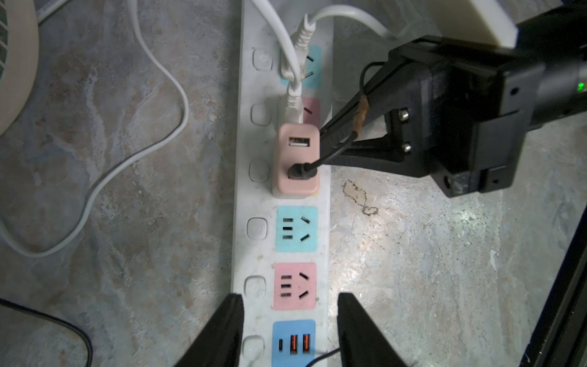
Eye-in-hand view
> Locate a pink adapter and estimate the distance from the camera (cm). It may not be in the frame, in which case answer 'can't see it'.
(x=297, y=150), 11.9 cm
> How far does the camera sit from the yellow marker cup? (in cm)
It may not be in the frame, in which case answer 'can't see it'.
can't see it
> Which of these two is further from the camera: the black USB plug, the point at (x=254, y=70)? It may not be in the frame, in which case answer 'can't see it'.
As for the black USB plug and the point at (x=254, y=70), the farther away is the point at (x=254, y=70).
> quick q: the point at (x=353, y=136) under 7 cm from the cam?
no
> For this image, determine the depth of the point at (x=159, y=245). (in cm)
The range from the camera to the point at (x=159, y=245) is 17.3 cm.
